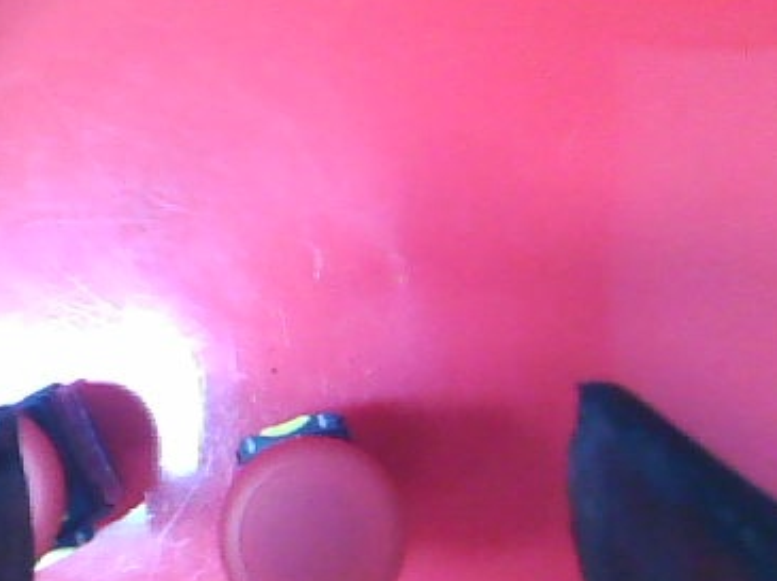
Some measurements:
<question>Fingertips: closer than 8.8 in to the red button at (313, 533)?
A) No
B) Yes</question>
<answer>B) Yes</answer>
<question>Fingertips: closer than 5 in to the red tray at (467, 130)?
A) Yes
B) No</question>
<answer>B) No</answer>
